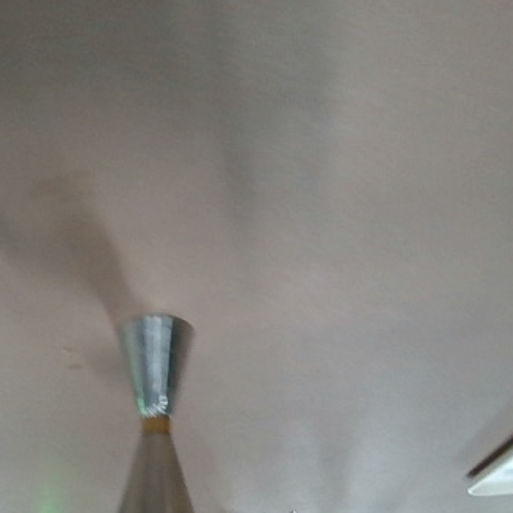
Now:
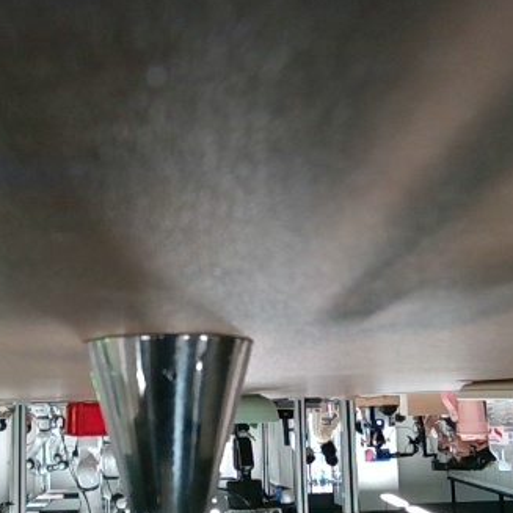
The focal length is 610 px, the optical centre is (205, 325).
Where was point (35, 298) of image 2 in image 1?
[89, 287]
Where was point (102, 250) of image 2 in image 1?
[102, 244]
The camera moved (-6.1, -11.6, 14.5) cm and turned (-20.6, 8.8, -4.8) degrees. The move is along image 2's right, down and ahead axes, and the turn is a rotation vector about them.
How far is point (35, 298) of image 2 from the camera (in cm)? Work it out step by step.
Same point in image 1: (89, 287)
Lens distortion: small
With the camera's turn undone = (89, 287) rotated by (20.6, -8.8, 4.8) degrees = (-16, 28)
Disparity in y = 28 - 298 = -270 px
Pixels from centre = 28 - 325 = -297 px
Depth = (focal length · move down - pixels from centre · move ahead) / disparity = (610 · (-11.6) - (-297) · 14.5) / (-270) = (-7076 - (-4306.5)) / (-270) = -2769.5 / (-270) = 10.3 cm
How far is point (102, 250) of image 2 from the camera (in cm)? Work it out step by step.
Same point in image 1: (102, 244)
Lens distortion: small
With the camera's turn undone = (102, 244) rotated by (20.6, -8.8, 4.8) degrees = (0, -26)
Disparity in y = -26 - 250 = -276 px
Pixels from centre = -26 - 325 = -351 px
Depth = (focal length · move down - pixels from centre · move ahead) / disparity = (610 · (-11.6) - (-351) · 14.5) / (-276) = (-7076 - (-5089.5)) / (-276) = -1986.5 / (-276) = 7.2 cm
